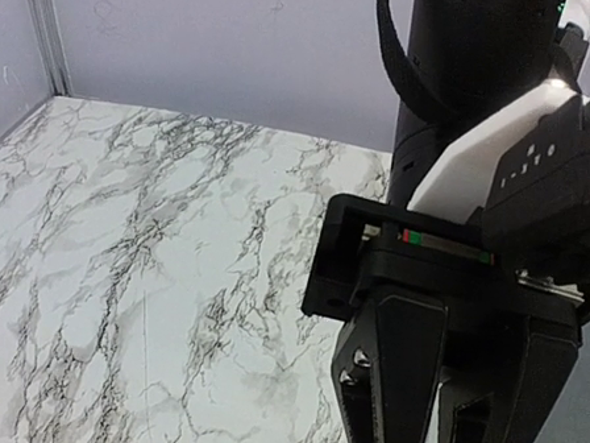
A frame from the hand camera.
Query: Looking at this photo, what's the depth of the spot at pixel (29,147)?
1. 62.9 cm 2. 133.3 cm
Result: 1.
Query: For this image, determine the depth of the spot at pixel (142,257).
1. 313.7 cm 2. 90.2 cm 3. 48.3 cm 4. 168.2 cm
Result: 3.
Query: Is the spot at pixel (134,343) or is the spot at pixel (277,152) the farther one from the camera?
1. the spot at pixel (277,152) 2. the spot at pixel (134,343)
Result: 1.
Query: Distance of the spot at pixel (466,439) from the lens?
1. 6.1 cm 2. 12.5 cm
Result: 2.
Query: Distance of the spot at pixel (225,71) from the lens?
1. 68.7 cm 2. 26.9 cm 3. 16.8 cm 4. 43.0 cm
Result: 1.
Query: distance from camera to the spot at pixel (331,241)?
1. 13.4 cm 2. 26.9 cm
Result: 1.
Query: How much distance lies between the spot at pixel (29,147) and the spot at pixel (142,257), point to point?
1. 16.6 cm 2. 33.8 cm
Result: 2.
